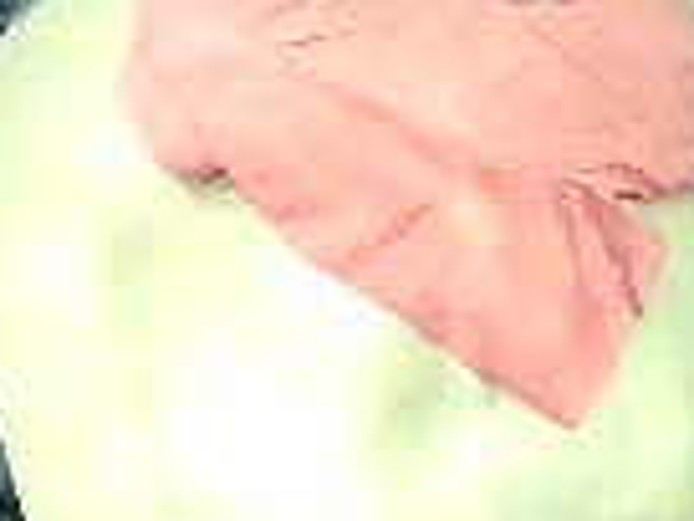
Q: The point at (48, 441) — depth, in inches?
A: approximately 10.2 in
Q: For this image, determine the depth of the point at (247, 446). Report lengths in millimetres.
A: approximately 248 mm
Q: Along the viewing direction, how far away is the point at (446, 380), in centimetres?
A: approximately 25.2 cm
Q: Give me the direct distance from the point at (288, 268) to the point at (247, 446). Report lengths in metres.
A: approximately 0.134 m
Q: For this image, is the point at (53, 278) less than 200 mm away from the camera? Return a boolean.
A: false
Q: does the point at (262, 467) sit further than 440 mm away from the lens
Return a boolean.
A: false
